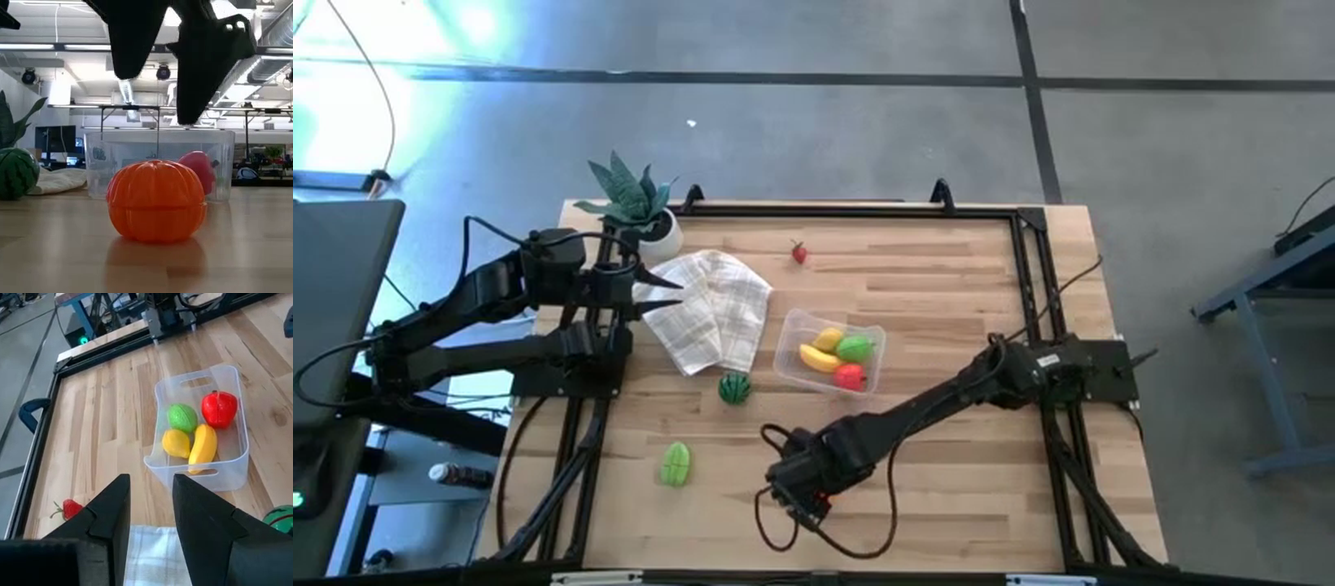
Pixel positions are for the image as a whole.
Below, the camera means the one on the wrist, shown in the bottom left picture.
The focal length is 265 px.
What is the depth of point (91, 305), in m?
2.00
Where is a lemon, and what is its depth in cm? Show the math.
Position in the image: (177, 443)
Endpoints: (161, 440), (191, 446)
Span in the image = √((191 - 161)² + (446 - 440)²) = 31 px
Physical span ≈ 4.7 cm
Distance = focal length · physical span / span in the image = 265 · 4.7 / 31 = 40.2 cm
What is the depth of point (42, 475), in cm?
55.6
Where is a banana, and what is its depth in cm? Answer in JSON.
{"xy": [203, 446], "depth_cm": 39.3}
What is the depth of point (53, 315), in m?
4.46
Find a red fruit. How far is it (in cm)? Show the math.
Position in the image: (219, 408)
Endpoints: (219, 391), (219, 428)
Span in the image = 428 - 391 = 37 px
Physical span ≈ 5.6 cm
Distance = focal length · physical span / span in the image = 265 · 5.6 / 37 = 40.1 cm
